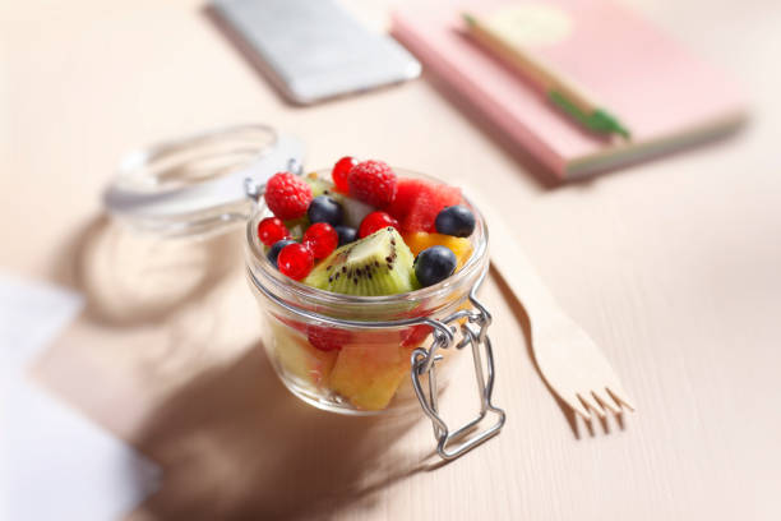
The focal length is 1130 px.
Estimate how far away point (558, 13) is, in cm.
67.8
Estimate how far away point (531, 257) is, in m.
0.496
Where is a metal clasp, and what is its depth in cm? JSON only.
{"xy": [481, 376], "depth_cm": 41.2}
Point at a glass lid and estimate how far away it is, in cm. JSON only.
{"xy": [200, 179], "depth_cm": 53.3}
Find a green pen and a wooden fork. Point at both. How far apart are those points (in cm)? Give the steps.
Green pen: pixel (546, 81), depth ≈ 59.5 cm
Wooden fork: pixel (554, 331), depth ≈ 45.2 cm
Offset across the image ≈ 12.4 cm
Depth offset = 59.5 - 45.2 = 14.3 cm
Straight-line distance = √(offset across the image² + depth offset²) = √(12.4² + 14.3²) = 18.9 cm
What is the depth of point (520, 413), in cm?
42.3
